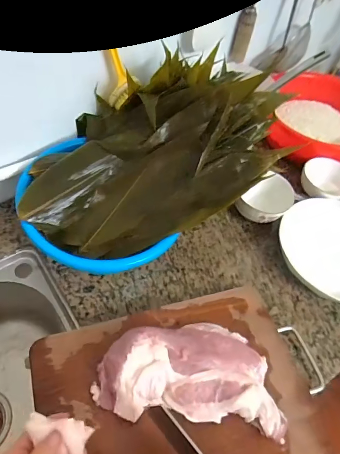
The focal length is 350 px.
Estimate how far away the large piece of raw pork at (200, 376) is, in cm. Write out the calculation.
Edges: (90, 390), (287, 420)
True size ≈ 27.1 cm
Size in pixels = √((287 - 90)² + (420 - 390)²) = 199 px
Depth = focal length · true size / size in pixels = 350 · 27.1 / 199 = 47.7 cm
